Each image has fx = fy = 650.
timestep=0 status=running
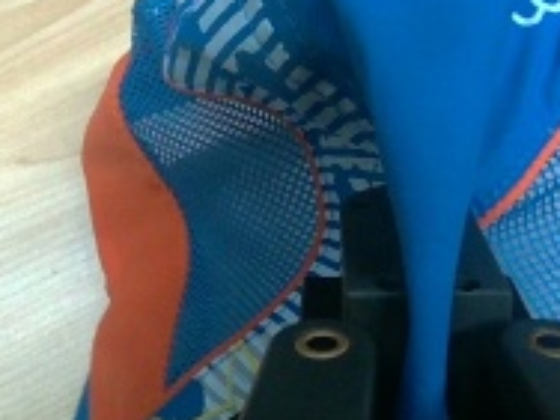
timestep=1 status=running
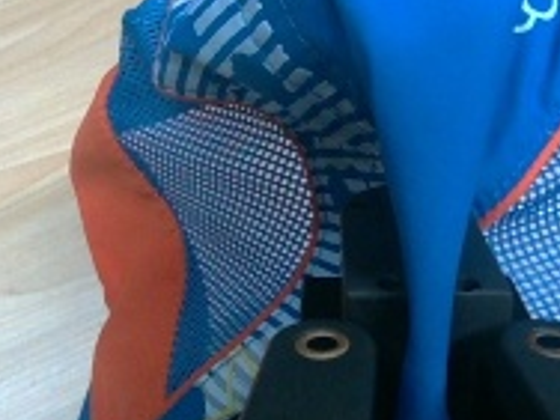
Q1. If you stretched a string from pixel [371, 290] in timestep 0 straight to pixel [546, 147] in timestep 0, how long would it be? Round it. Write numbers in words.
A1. six centimetres

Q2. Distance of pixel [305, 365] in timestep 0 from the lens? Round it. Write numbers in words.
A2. seven centimetres

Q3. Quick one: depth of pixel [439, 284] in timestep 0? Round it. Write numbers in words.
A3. eight centimetres

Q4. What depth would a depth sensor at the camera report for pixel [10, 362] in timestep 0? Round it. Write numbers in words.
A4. twenty centimetres

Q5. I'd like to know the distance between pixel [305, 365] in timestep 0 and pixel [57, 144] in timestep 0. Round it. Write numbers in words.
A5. seventeen centimetres

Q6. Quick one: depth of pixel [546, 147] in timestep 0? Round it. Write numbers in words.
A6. twelve centimetres

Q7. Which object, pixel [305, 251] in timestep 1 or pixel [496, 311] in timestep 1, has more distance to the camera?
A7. pixel [305, 251] in timestep 1

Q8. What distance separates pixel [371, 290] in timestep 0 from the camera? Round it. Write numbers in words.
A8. eight centimetres

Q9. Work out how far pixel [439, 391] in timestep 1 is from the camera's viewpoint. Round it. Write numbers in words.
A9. eight centimetres

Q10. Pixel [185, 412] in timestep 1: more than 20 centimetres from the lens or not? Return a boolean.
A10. false

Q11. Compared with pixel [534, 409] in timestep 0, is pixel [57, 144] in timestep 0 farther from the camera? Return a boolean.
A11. true

